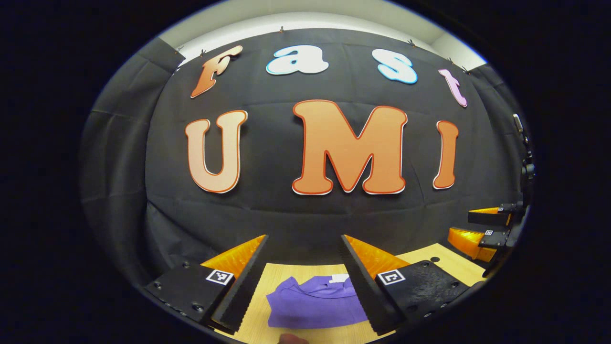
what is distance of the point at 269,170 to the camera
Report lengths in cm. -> Measured from the camera, the point at 269,170 is 46.9cm away.
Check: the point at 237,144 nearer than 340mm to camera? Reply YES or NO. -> NO
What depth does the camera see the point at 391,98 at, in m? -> Seen from the camera, the point at 391,98 lies at a depth of 0.413m.
